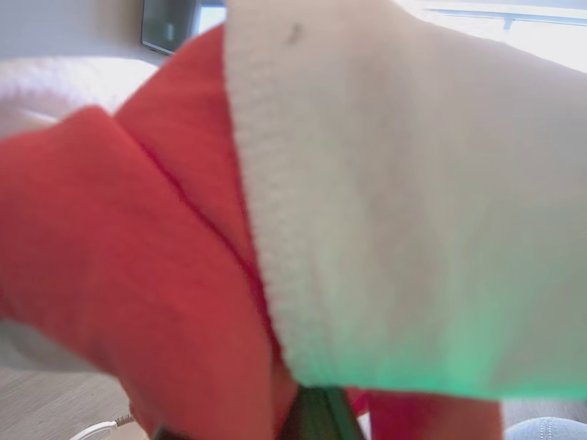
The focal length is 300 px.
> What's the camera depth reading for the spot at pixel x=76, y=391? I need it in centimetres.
62.3 cm
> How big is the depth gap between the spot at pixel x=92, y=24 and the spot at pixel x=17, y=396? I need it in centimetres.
63.5 cm
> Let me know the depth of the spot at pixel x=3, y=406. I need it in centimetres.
54.6 cm
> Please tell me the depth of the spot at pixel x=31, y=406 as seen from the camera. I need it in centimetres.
56.3 cm
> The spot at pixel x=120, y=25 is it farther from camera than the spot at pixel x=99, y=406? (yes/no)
Yes
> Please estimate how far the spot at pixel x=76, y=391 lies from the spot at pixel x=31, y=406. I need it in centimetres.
8.5 cm
